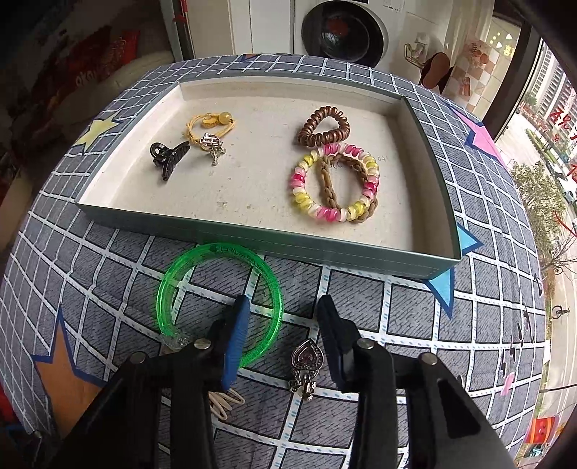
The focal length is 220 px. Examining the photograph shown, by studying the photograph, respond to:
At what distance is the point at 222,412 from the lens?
3.84 inches

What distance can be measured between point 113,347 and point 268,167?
0.182 m

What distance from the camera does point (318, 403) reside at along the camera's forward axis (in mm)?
102

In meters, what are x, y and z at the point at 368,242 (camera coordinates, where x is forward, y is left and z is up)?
(0.141, -0.058, 0.003)

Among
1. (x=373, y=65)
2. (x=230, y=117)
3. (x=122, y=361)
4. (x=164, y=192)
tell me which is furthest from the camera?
(x=373, y=65)

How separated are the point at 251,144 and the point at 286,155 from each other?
35mm

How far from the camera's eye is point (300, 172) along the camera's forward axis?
0.157 metres

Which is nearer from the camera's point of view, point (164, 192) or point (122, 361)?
point (122, 361)

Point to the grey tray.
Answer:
(252, 237)

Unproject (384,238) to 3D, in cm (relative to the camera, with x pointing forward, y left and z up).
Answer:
(14.2, -7.0, 0.5)

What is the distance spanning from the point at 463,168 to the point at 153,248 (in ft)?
1.065

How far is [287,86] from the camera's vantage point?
210 millimetres

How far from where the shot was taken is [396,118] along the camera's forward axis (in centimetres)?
20.4

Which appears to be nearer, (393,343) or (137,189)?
(393,343)

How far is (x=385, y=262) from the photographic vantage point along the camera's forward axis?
115mm

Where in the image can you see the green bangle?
(216, 285)

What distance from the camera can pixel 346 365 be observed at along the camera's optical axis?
0.069 m

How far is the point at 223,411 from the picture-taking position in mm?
98

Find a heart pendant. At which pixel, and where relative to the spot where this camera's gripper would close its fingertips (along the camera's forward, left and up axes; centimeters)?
(306, 360), offset (-1.9, -1.2, -2.6)

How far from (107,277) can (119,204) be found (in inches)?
2.75
